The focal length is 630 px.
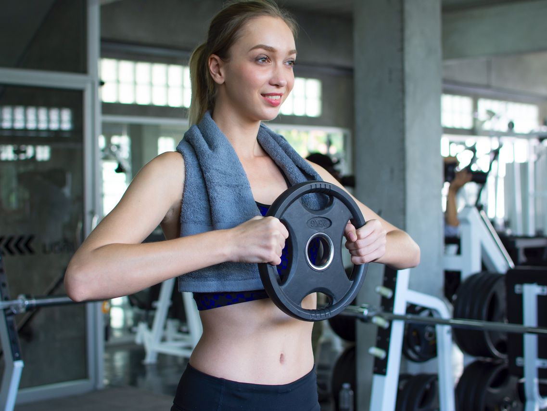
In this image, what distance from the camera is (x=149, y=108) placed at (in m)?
7.97

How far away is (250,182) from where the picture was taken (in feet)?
3.93

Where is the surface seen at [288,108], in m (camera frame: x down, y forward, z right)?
(-1.48, 9.59, 0.23)

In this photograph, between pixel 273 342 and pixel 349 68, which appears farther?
pixel 349 68

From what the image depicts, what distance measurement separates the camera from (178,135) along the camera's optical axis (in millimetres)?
8250

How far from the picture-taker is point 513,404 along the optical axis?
3368 mm

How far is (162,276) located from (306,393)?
42 cm

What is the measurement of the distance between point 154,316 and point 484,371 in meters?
4.45

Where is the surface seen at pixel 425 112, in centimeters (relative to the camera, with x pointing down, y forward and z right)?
(-51, 342, 82)

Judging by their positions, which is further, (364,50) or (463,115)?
(463,115)

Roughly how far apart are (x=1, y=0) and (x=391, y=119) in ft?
8.85

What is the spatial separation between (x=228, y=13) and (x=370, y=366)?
108 inches

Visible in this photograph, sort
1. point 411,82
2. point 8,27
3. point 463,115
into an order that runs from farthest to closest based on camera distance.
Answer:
point 463,115
point 8,27
point 411,82

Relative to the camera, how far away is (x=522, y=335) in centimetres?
273

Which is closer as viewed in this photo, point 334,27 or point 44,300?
point 44,300

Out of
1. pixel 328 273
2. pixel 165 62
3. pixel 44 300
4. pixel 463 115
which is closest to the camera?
pixel 328 273

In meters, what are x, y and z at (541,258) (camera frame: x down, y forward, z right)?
(0.43, 5.15, 2.20)

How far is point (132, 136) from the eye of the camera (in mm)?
7825

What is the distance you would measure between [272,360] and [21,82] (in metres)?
3.64

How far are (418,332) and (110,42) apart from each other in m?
5.73

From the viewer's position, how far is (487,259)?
12.4 ft

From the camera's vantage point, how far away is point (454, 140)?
1185 centimetres

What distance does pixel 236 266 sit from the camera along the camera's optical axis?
108 centimetres
